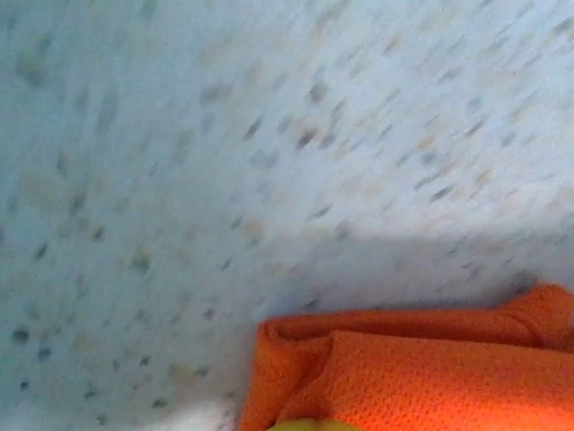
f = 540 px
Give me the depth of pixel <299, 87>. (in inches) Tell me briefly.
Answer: It's 3.3 inches away.
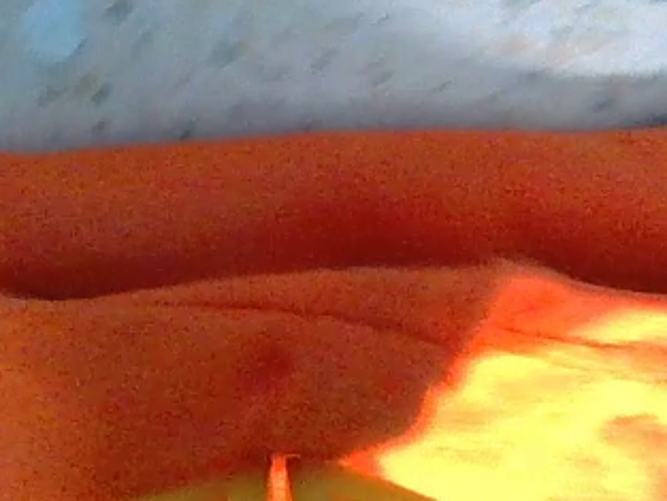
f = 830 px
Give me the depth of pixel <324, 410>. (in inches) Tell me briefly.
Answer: It's 3.8 inches away.
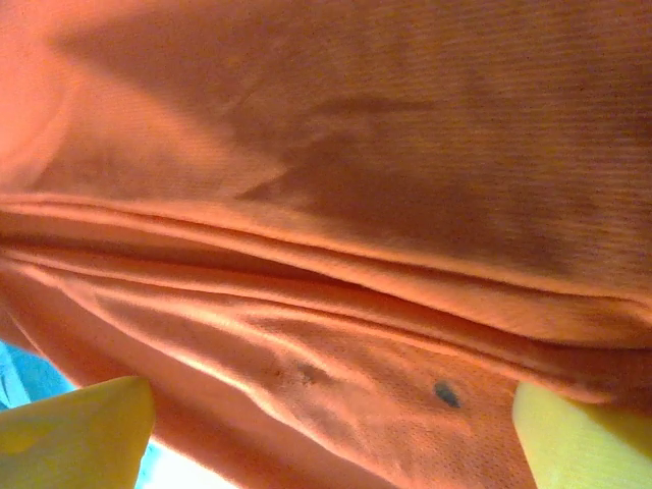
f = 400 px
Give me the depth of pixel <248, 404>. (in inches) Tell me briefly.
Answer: It's 6.2 inches away.
